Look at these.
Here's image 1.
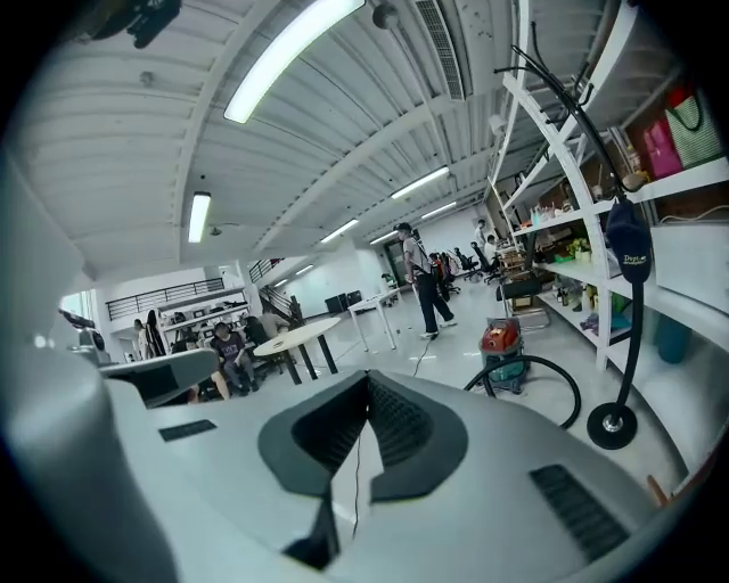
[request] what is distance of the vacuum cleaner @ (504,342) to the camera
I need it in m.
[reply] 0.91m
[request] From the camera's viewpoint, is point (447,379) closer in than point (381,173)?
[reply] Yes
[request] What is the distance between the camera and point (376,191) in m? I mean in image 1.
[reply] 3.67m
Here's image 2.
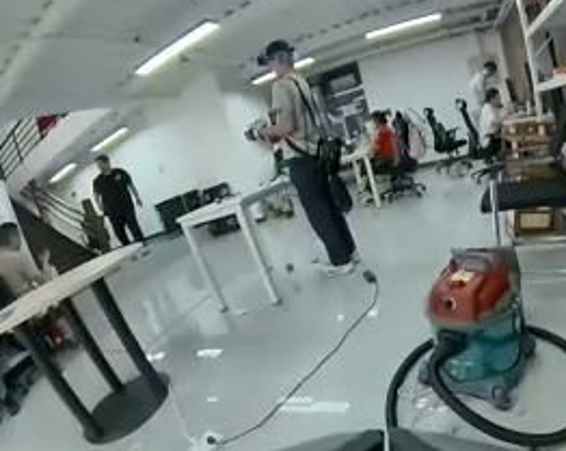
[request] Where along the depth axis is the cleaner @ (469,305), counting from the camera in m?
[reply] 0.80m
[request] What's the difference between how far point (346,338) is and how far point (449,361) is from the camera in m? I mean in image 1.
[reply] 2.19m
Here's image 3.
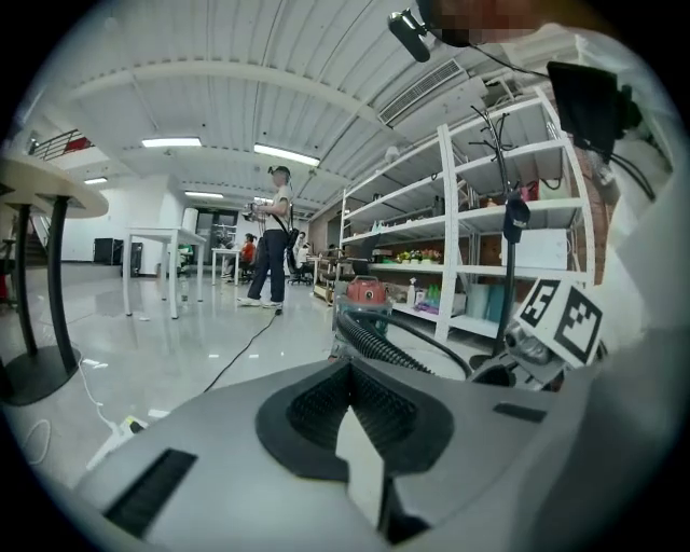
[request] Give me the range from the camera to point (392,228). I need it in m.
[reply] 1.79m
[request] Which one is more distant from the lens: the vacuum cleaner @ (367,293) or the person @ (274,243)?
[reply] The person
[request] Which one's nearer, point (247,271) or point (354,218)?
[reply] Point (354,218)
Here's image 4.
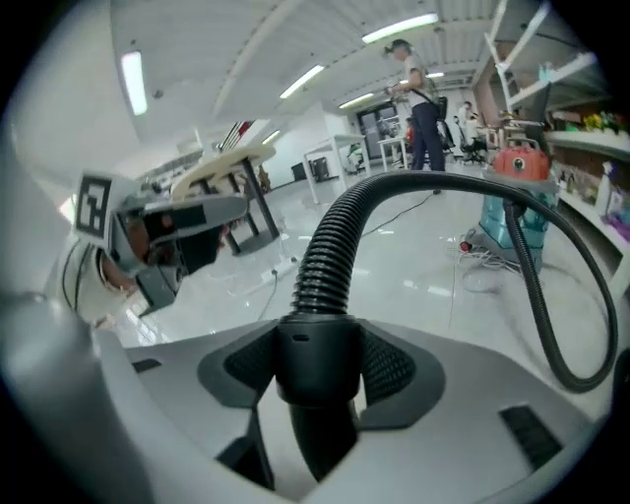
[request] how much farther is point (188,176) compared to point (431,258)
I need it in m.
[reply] 0.21m
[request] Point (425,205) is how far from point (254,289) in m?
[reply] 1.39m
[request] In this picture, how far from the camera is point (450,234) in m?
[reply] 0.63m
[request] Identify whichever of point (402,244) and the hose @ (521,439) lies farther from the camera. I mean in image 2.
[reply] Point (402,244)
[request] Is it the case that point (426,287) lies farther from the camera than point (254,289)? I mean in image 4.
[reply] No
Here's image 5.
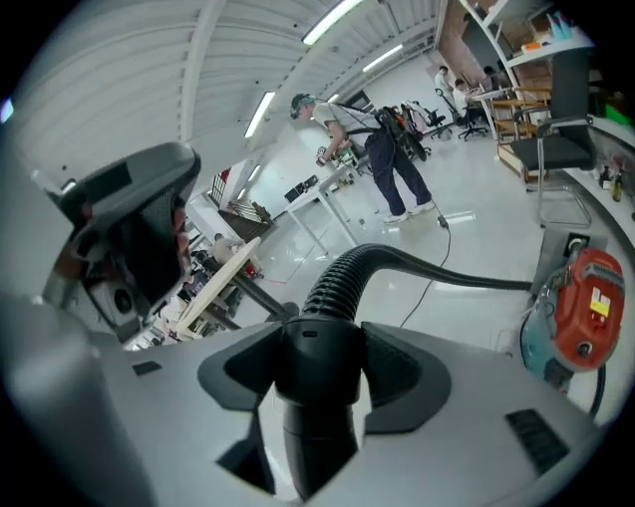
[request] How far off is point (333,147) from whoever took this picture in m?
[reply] 1.16m
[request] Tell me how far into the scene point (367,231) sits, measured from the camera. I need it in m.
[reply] 1.73m
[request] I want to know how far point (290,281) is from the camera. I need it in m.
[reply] 2.00m
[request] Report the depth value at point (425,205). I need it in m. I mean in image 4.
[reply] 1.03m
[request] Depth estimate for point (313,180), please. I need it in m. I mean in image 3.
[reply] 4.14m
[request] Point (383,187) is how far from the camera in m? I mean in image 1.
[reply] 3.55m
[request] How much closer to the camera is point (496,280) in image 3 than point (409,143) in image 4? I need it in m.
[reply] 1.43m
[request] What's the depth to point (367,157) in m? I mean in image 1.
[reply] 2.16m
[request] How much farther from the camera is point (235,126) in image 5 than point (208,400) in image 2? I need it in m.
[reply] 1.00m
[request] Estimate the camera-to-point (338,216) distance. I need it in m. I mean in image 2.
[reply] 2.35m
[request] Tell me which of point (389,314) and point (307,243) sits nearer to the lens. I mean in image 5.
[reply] Point (389,314)
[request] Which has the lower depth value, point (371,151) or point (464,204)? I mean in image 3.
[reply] Point (464,204)
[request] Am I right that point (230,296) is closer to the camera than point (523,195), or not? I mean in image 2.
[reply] No
